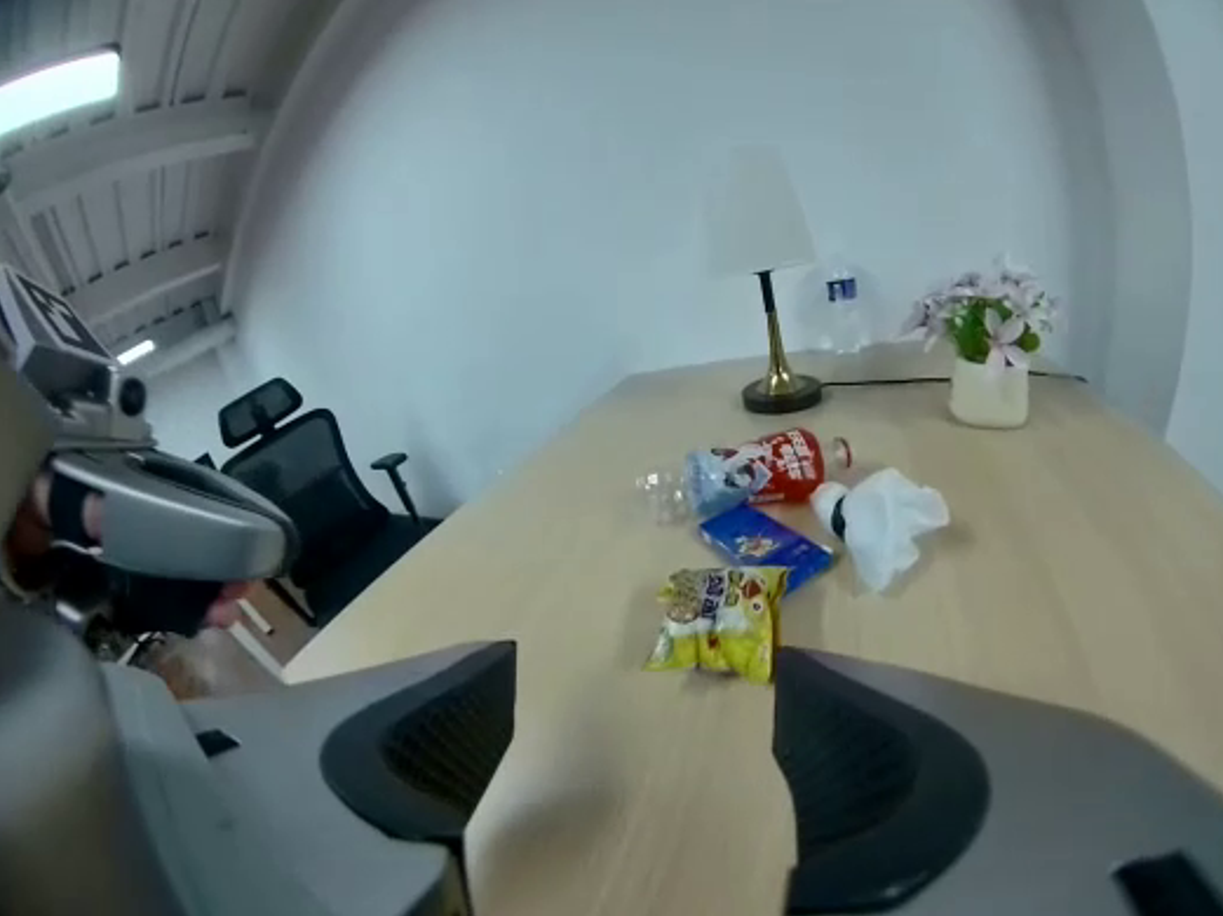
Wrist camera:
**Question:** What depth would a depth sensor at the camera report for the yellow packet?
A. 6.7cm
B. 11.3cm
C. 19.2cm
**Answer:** C. 19.2cm

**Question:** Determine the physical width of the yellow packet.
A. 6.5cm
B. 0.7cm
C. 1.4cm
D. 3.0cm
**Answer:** A. 6.5cm

